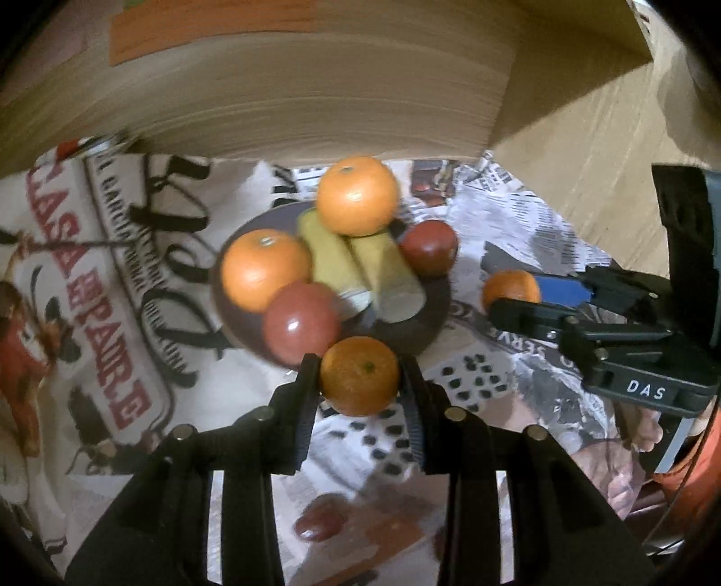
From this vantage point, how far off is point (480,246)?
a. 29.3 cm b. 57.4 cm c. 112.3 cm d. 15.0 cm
a. 29.3 cm
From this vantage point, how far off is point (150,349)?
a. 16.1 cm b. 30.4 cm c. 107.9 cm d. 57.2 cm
a. 16.1 cm
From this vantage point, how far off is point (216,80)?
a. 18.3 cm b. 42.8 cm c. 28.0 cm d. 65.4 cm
a. 18.3 cm
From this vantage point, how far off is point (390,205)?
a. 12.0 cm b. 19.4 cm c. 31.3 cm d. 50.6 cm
b. 19.4 cm
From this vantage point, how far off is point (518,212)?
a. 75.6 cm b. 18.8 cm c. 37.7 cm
c. 37.7 cm
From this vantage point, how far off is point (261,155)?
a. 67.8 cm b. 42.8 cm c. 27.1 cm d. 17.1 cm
c. 27.1 cm
